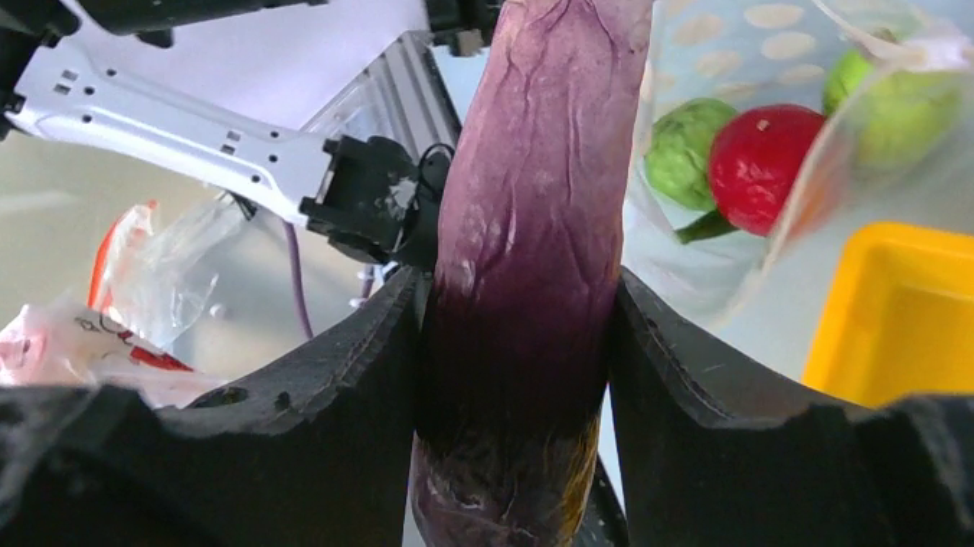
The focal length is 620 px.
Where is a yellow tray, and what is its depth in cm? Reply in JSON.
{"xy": [964, 315], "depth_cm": 32.3}
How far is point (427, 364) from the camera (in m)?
0.116
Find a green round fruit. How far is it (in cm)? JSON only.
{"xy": [685, 130], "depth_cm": 39.1}
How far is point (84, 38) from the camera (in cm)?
41.5
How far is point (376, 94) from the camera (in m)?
0.730
